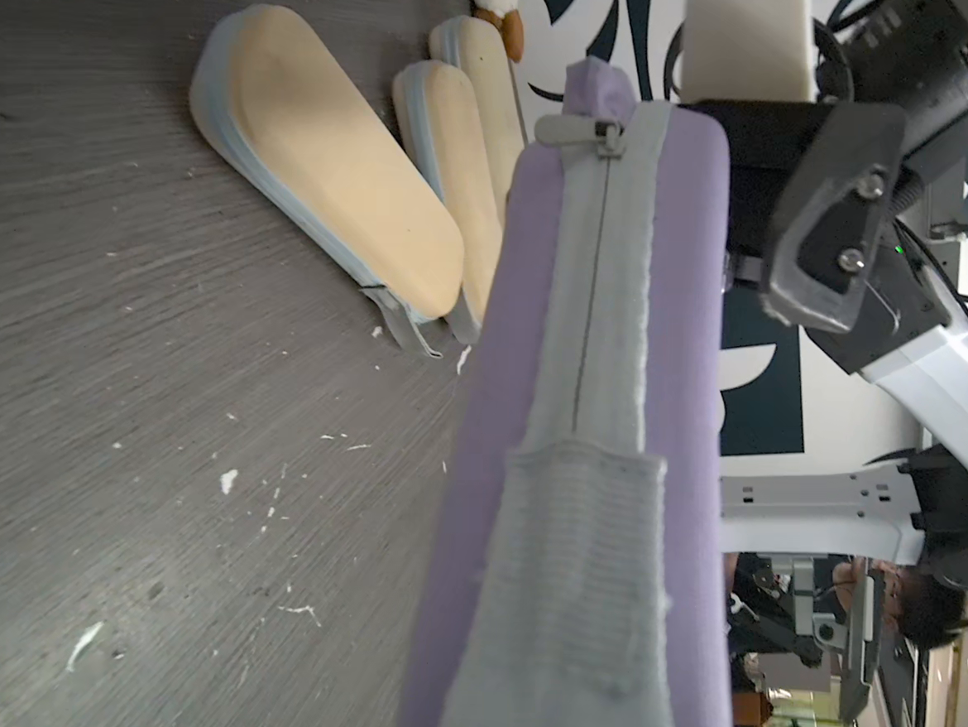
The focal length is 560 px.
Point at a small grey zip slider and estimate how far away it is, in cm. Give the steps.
Pixel: (560, 128)
Opposite edges: (535, 128), (622, 141)
Span in the image = sqrt((622 - 535)^2 + (141 - 128)^2) = 88 px
Actual span ≈ 1.9 cm
Depth = focal length * actual span / span in the image = 560 * 1.9 / 88 = 12.1 cm
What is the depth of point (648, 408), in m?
0.085
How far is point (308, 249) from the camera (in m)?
0.309
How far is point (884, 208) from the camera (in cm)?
16.9
